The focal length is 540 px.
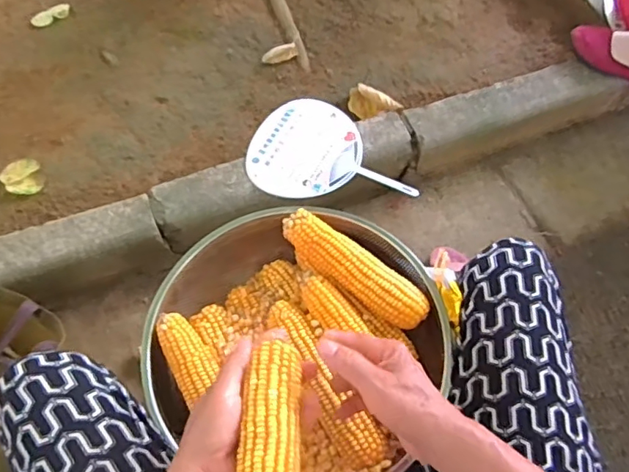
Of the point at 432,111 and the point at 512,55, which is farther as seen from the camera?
the point at 512,55

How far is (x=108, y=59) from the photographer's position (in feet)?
4.029

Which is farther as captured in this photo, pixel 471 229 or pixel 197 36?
pixel 197 36

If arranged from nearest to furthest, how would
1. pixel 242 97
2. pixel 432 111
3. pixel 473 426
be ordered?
pixel 473 426
pixel 432 111
pixel 242 97

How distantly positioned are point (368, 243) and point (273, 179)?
0.401 meters

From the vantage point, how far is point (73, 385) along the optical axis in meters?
0.469

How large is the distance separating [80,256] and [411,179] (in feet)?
2.067

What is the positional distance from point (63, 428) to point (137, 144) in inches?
30.02

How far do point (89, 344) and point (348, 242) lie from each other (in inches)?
22.68

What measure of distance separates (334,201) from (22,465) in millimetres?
696

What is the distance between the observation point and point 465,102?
106.0cm

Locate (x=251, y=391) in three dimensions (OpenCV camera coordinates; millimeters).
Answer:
(-49, 122, 422)

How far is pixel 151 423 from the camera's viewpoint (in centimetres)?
50.3

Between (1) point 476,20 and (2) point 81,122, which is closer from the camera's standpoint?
(2) point 81,122

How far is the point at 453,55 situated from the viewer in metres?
1.211

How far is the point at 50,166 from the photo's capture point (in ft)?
3.557

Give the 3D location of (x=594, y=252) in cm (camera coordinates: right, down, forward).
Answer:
(52.7, 3.1, 101.1)

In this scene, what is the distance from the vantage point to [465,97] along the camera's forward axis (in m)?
1.069

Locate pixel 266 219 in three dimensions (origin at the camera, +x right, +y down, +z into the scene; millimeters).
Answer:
(-55, -19, 614)

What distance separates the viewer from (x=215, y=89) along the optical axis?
1.174 meters

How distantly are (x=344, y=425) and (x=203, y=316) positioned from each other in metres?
0.195

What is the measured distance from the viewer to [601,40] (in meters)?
1.078

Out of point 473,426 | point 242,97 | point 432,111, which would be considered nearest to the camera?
point 473,426
